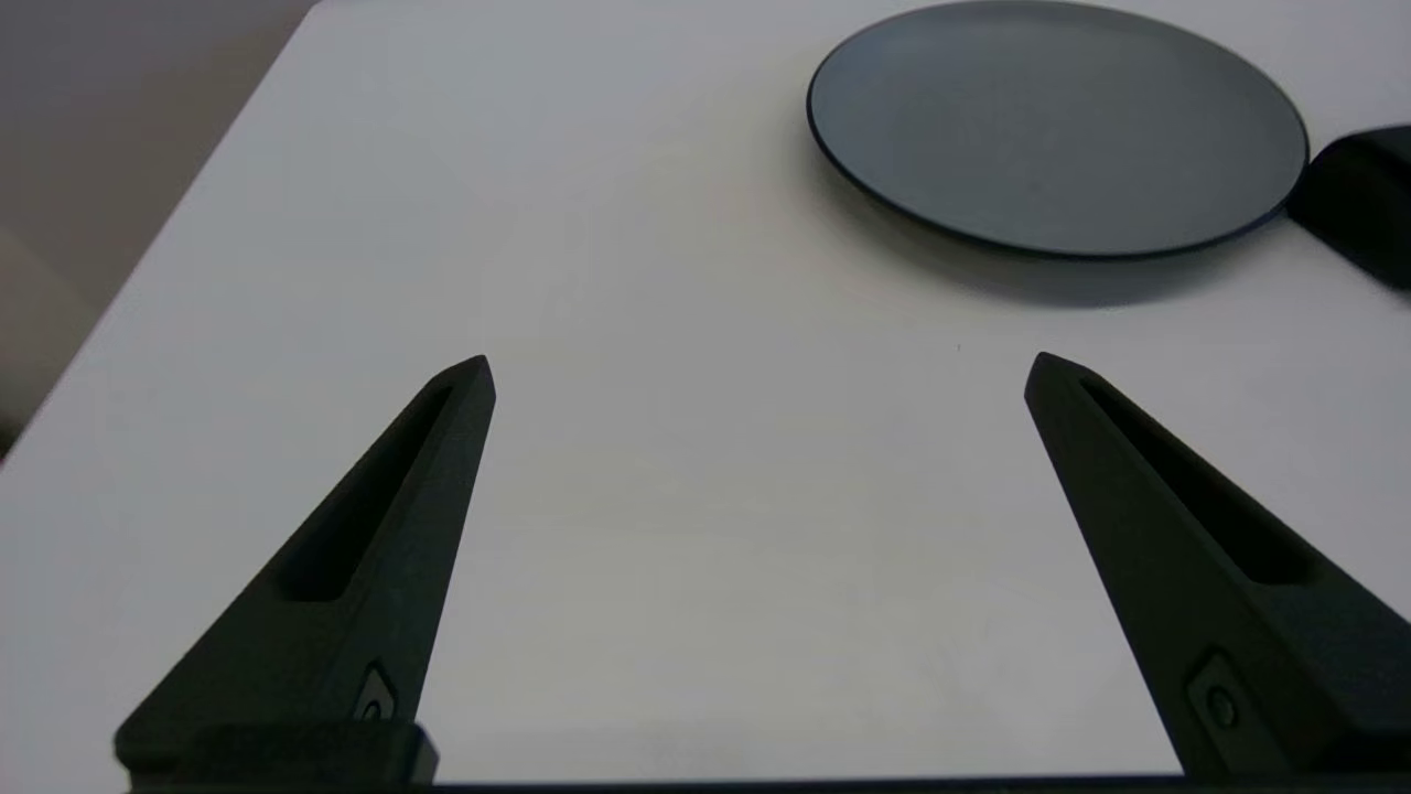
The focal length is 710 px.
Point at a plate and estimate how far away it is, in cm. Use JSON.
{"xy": [1055, 124], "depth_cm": 35.4}
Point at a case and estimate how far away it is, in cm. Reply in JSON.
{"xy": [1355, 200], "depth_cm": 28.7}
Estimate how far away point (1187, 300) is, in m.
0.28
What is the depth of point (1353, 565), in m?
0.21
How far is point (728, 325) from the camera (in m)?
0.29
